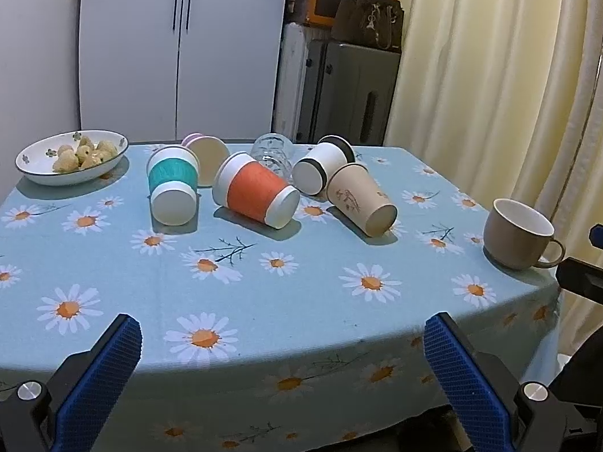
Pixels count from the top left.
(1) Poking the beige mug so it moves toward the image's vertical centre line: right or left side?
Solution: right
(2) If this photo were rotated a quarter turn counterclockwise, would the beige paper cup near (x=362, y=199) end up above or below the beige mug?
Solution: below
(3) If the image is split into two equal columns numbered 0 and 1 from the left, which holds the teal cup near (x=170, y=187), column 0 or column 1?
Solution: column 0
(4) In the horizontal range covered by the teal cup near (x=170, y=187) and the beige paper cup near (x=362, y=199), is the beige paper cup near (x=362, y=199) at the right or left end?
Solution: right
